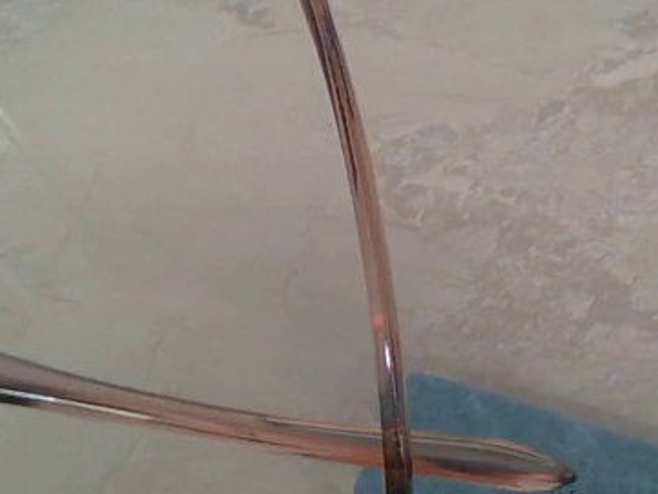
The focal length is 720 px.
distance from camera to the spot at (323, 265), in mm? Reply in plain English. That's 395 millimetres.
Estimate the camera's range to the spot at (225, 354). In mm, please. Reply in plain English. I'd say 373 millimetres.
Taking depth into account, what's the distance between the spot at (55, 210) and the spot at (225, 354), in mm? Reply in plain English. I'd say 165 millimetres.
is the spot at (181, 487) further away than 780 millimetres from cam Nope
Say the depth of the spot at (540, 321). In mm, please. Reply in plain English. Close to 347 millimetres.
